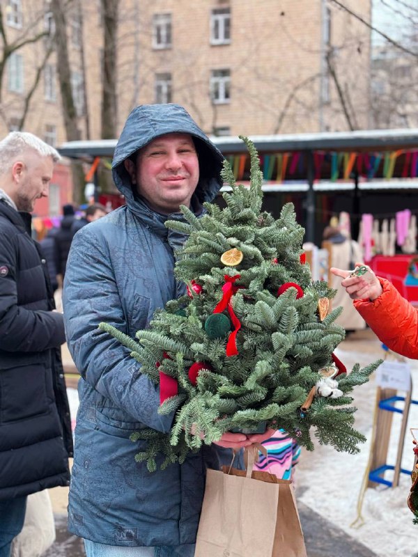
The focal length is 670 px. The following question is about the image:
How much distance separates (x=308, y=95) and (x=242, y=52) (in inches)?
136

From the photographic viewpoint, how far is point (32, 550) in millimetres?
3055

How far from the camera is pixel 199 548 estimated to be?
1.89 metres

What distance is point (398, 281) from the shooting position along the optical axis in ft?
32.2

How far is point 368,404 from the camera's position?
22.1ft

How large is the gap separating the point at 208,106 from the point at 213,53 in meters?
2.43

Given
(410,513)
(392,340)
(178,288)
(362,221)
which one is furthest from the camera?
(362,221)

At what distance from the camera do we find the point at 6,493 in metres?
2.60

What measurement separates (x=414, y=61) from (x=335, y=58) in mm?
11464

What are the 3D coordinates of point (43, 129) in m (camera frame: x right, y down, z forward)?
(-7.61, -6.84, 30.88)

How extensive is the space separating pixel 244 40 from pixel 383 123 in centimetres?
751

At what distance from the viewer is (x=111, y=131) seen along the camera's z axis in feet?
50.3

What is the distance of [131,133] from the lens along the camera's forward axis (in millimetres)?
2051

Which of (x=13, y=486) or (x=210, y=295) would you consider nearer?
(x=210, y=295)

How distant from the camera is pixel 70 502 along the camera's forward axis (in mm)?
2051

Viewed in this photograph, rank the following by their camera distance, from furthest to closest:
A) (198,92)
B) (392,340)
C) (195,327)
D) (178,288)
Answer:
(198,92), (392,340), (178,288), (195,327)

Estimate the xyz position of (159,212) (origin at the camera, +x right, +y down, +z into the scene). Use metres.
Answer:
(-0.16, -0.21, 2.12)

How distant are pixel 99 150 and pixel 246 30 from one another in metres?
18.2

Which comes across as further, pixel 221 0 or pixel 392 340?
pixel 221 0

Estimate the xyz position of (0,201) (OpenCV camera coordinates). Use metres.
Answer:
(-0.88, -0.32, 2.81)

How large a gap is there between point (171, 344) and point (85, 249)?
474mm

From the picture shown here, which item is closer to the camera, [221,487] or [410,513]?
[221,487]

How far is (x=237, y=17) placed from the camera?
27359 millimetres
